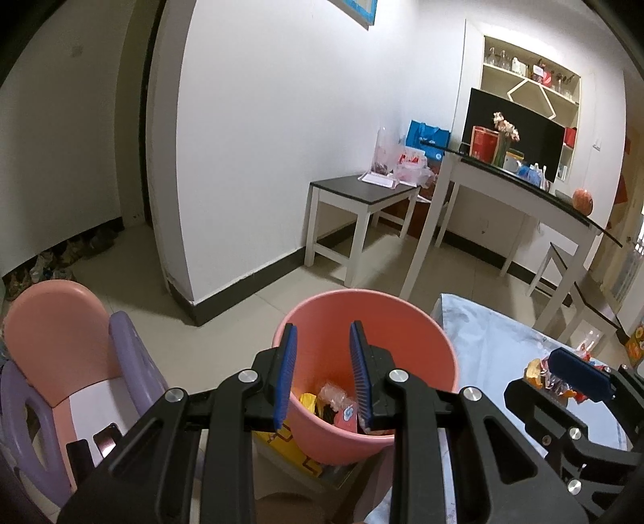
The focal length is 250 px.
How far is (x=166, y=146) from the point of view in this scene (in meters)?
0.56

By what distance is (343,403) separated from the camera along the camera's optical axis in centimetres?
37.8

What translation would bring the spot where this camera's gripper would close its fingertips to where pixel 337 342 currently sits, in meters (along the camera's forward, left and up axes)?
(0.251, -0.024, -0.087)

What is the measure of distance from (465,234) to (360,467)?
1.94 metres

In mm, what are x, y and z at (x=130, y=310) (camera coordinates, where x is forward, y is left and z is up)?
(843, 855, -199)

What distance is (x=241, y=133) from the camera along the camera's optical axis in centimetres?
69.1

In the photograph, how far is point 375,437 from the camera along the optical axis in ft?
0.57

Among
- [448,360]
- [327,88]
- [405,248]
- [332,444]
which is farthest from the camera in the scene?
[405,248]

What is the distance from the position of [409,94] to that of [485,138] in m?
0.77

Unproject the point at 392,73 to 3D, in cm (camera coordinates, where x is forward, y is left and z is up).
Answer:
(123.3, -46.1, 127.7)

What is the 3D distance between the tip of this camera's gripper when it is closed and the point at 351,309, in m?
0.24

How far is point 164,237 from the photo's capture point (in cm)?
77.7

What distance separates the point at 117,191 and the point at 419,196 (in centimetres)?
224.8

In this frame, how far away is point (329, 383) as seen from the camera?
1.372ft

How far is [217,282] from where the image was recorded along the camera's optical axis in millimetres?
887

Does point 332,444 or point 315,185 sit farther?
point 315,185

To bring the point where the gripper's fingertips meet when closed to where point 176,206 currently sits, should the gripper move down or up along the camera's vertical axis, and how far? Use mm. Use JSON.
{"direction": "up", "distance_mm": 210}

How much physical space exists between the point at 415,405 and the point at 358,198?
1.01 metres

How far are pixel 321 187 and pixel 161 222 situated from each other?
70.4 cm

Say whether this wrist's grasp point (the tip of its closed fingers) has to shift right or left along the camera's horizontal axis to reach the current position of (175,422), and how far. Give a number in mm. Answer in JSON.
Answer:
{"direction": "left", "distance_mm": 43}

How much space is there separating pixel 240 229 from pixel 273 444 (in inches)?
28.83

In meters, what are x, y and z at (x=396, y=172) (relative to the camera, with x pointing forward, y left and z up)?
(1.549, -0.498, 0.635)

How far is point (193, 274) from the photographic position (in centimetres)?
77.7

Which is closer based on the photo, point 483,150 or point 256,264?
point 256,264

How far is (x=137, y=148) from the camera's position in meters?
1.23

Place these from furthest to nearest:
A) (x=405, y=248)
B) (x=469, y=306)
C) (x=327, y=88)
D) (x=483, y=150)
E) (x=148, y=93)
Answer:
(x=405, y=248) > (x=483, y=150) > (x=327, y=88) > (x=148, y=93) > (x=469, y=306)

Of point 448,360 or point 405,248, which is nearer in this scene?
point 448,360
